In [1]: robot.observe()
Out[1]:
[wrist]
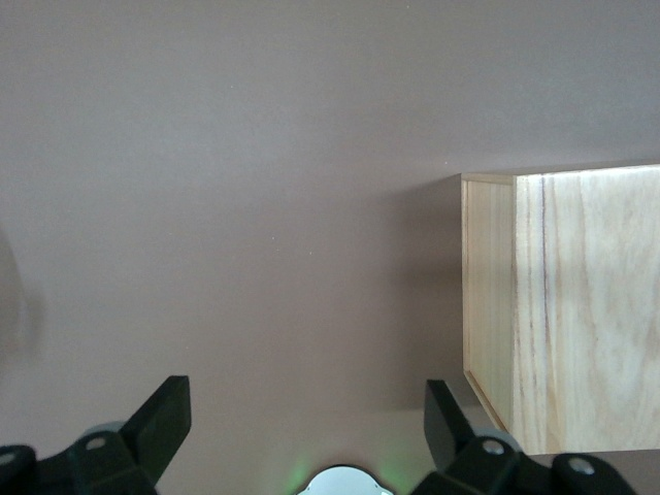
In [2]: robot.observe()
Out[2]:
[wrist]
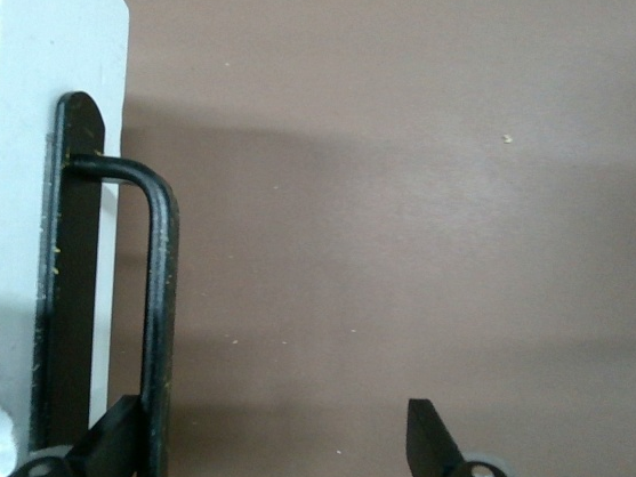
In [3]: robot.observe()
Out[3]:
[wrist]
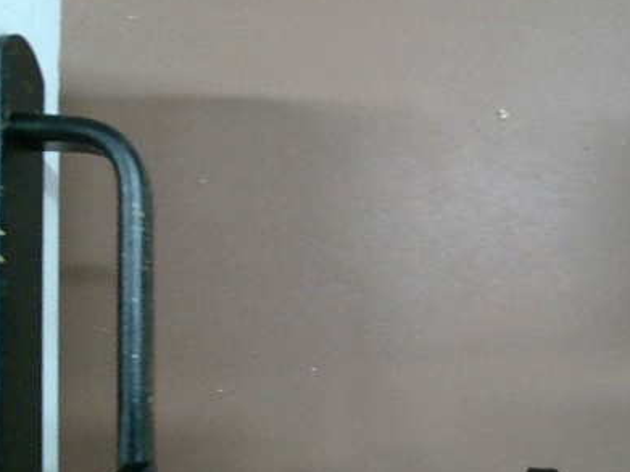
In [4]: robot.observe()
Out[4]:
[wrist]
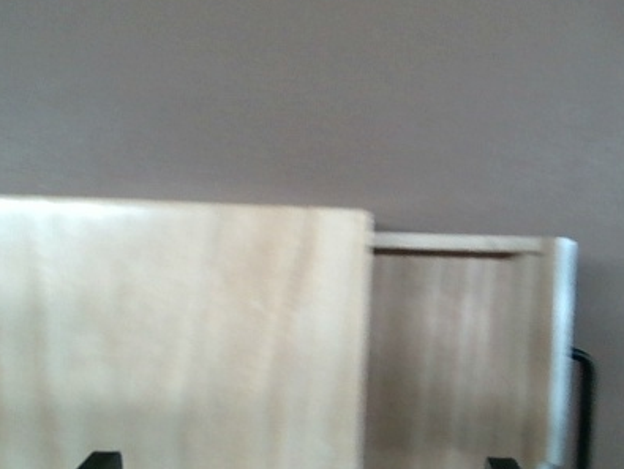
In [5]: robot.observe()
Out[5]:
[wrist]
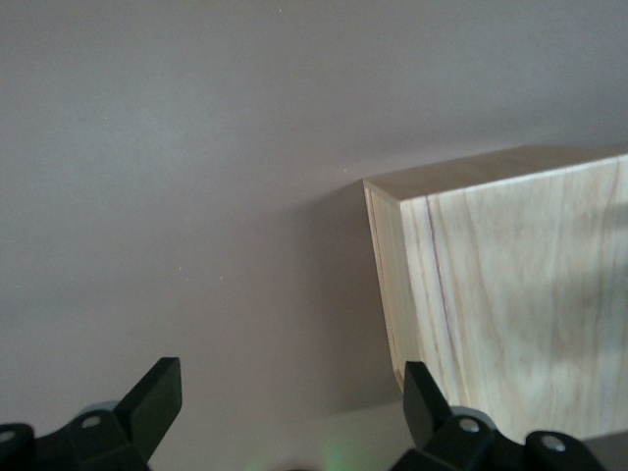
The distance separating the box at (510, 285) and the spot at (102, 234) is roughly 567 mm.
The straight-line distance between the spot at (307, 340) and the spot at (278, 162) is 299 mm.
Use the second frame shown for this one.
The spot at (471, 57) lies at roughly 309 mm from the camera.
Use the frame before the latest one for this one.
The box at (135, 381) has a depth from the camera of 348 mm.
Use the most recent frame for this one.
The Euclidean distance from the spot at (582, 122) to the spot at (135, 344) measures 795 mm.
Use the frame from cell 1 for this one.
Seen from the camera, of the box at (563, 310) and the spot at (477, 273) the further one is the spot at (477, 273).
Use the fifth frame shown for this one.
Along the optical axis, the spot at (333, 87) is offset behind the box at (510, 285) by 138 mm.
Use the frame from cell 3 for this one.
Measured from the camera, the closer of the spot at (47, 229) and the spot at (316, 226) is the spot at (47, 229).
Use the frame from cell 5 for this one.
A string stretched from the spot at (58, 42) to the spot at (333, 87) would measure 378 mm.
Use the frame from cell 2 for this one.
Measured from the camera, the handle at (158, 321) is 133 mm away.
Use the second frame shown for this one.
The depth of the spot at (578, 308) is 297 mm.
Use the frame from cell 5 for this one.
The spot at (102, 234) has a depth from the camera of 580 mm.
